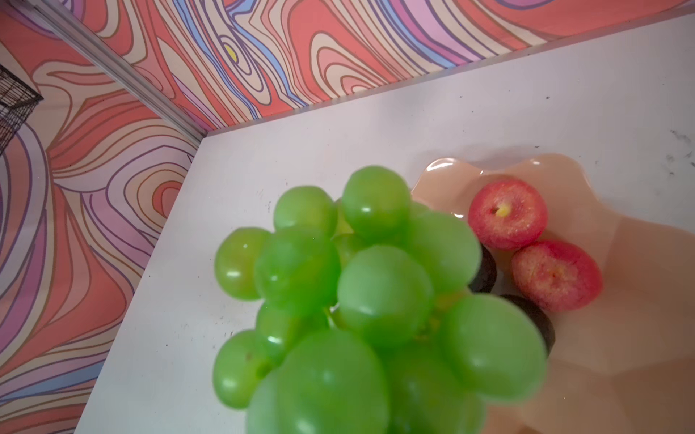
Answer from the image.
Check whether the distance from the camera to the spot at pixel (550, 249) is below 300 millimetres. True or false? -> true
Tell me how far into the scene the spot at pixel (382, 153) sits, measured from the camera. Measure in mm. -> 379 millimetres from the camera.
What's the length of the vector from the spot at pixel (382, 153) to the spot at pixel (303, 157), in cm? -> Around 15.2 centimetres.
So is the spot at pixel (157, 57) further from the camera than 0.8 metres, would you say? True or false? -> false
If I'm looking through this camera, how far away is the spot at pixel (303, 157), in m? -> 0.454 metres from the camera.
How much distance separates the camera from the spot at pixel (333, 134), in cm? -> Close to 44.4 centimetres.
